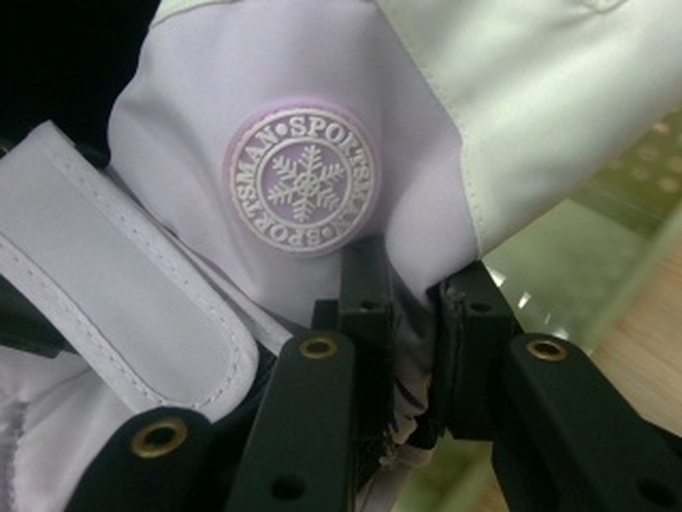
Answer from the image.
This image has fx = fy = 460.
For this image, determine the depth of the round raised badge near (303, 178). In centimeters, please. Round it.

8 centimeters

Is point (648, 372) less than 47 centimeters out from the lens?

yes

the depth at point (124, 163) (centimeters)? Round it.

9 centimeters

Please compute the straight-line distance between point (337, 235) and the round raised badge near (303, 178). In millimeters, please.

13 millimeters

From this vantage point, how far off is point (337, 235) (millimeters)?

89 millimeters

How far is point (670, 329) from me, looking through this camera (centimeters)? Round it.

22 centimeters

